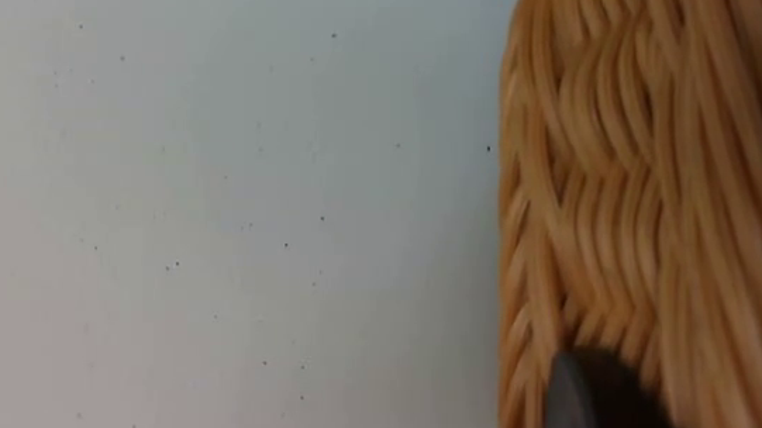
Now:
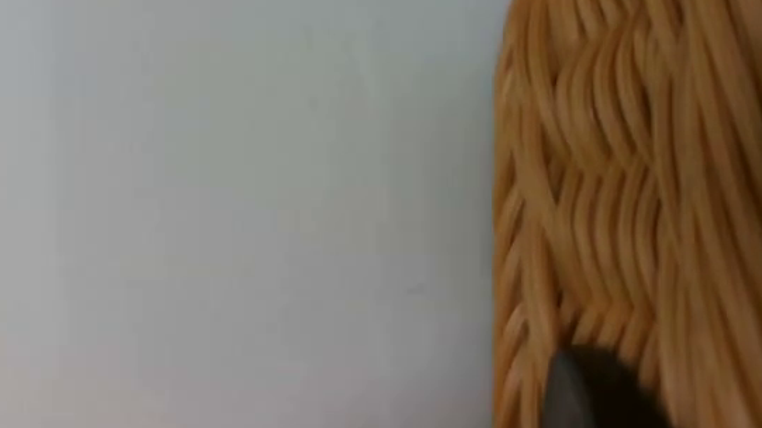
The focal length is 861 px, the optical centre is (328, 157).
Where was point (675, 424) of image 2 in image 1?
on the gripper
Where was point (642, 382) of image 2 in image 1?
on the gripper
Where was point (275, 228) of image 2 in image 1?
[48, 236]
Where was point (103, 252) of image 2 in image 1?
out of view
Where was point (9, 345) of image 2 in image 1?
out of view
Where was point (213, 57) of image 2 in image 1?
out of view
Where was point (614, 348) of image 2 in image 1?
on the gripper
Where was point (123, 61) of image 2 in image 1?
out of view
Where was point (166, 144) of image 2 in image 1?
out of view
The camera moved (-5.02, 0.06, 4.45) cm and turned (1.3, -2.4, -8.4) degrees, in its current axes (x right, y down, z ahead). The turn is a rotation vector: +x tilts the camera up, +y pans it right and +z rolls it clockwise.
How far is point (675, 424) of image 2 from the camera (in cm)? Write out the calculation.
In image 1: it moves with the camera, so can't triangulate
Estimated depth ≈ 9.3 cm
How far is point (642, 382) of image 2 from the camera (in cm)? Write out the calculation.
In image 1: it moves with the camera, so can't triangulate
Estimated depth ≈ 10.3 cm
